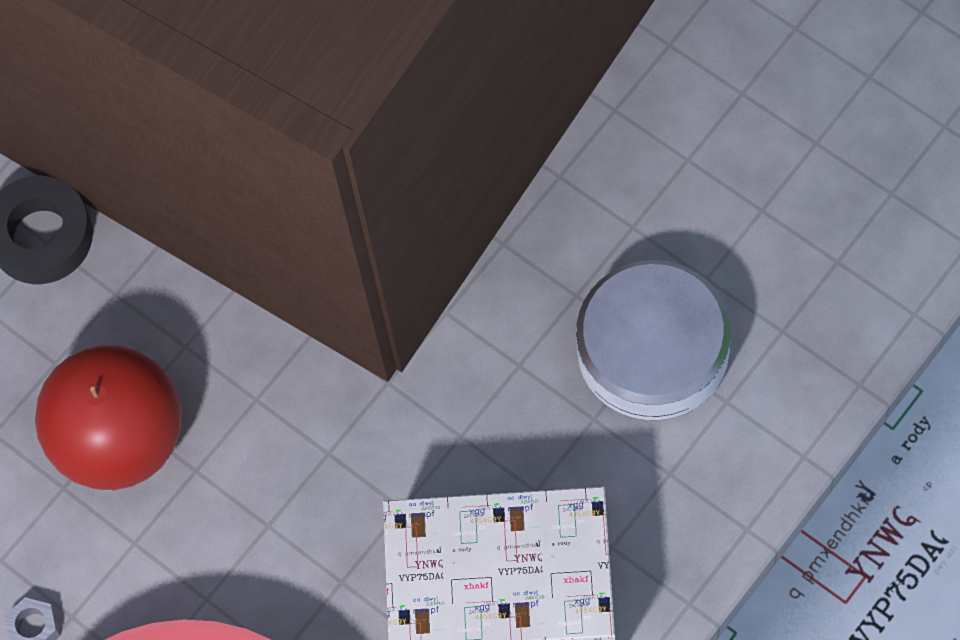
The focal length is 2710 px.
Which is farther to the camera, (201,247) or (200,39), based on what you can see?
(201,247)

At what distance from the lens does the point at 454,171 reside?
55.63 inches

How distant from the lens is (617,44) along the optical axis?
5.170 ft

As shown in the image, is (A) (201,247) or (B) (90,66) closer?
(B) (90,66)

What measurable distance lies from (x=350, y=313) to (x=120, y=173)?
149 millimetres

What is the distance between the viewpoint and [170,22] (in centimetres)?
127.3

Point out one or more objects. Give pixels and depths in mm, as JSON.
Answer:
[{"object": "nut", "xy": [28, 610], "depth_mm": 1478}]

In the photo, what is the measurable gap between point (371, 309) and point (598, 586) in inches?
7.35

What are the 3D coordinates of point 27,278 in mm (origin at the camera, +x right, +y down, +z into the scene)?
(-258, -24, 1549)

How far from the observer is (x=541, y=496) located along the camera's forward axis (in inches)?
56.32

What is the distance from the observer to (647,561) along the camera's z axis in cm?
147.8

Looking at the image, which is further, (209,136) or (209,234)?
(209,234)

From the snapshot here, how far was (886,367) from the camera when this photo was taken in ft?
4.956

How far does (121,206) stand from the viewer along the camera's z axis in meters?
1.531

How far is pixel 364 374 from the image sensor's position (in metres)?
1.526

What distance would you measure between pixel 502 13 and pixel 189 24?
165 mm

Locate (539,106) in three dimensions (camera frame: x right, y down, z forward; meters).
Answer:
(0.033, -0.118, 1.495)

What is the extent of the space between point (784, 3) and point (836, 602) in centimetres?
85.9
